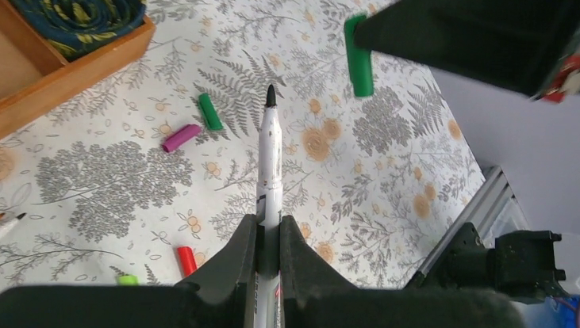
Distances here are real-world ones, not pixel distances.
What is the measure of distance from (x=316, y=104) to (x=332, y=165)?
0.088 meters

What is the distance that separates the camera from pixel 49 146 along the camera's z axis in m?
0.274

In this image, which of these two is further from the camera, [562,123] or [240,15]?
[562,123]

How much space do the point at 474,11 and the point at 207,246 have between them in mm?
281

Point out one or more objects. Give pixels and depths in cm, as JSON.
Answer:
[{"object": "white pen", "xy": [270, 165], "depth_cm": 12.1}]

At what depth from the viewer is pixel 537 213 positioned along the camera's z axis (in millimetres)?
741

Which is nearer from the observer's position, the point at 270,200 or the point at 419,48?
the point at 270,200

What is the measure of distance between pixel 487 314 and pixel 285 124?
1.329 feet

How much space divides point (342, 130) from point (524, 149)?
45.2cm

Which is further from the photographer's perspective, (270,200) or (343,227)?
(343,227)

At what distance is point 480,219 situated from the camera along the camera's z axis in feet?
2.116

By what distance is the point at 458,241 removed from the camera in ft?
1.863

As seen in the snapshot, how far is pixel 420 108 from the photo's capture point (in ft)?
2.061

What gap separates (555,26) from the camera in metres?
0.149

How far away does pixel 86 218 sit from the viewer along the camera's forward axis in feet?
0.905

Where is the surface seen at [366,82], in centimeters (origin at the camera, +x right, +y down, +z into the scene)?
(4.1, -4.4, 18.6)

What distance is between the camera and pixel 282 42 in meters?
0.470

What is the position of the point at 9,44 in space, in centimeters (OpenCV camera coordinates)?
(-23.3, -9.9, 27.4)
